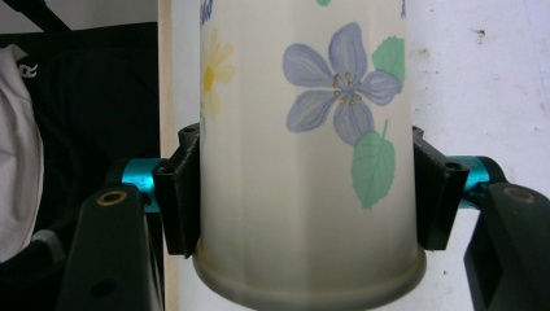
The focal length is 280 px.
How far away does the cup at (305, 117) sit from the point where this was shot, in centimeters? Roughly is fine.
around 6cm

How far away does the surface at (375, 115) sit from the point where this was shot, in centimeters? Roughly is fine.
around 6cm

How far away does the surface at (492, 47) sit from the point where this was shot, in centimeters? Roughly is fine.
around 23cm

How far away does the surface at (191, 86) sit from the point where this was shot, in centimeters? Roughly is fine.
around 23cm

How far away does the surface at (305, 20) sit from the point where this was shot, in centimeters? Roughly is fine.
around 6cm

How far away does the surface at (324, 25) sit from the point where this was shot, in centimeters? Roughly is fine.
around 6cm

